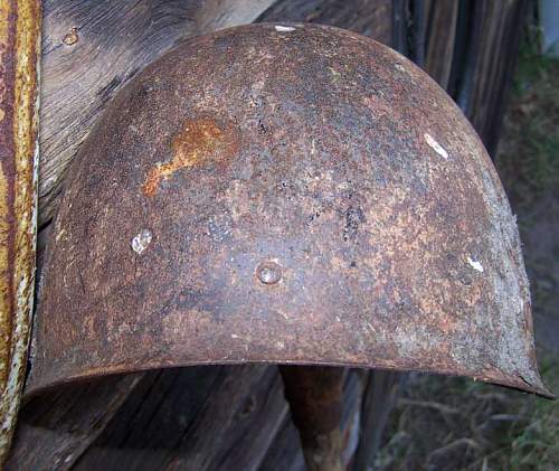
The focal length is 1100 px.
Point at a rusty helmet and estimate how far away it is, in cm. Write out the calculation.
Position in the image: (282, 220)
Endpoints: (58, 216), (514, 225)
Apparent span = √((514 - 58)² + (225 - 216)²) = 456 px
Actual span ≈ 24.3 cm
Depth = focal length · actual span / apparent span = 1100 · 24.3 / 456 = 58.6 cm
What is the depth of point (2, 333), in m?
0.610
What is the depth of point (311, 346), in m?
0.548
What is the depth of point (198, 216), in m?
0.573
